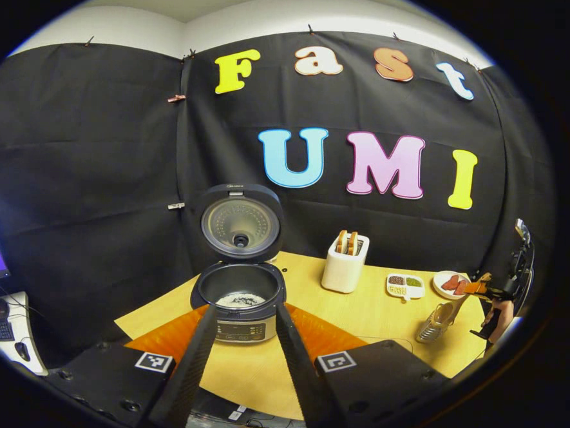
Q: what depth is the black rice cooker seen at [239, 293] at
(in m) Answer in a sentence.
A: Along the camera's viewing axis, the black rice cooker seen at [239, 293] is 0.574 m out.
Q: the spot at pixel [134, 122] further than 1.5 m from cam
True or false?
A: False
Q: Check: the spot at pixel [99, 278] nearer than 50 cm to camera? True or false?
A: False
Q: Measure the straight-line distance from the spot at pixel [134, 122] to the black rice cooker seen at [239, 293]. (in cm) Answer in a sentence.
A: The distance from the spot at pixel [134, 122] to the black rice cooker seen at [239, 293] is 104.3 cm.
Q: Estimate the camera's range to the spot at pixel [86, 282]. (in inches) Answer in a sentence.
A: The distance between the lens and the spot at pixel [86, 282] is 22.2 in.
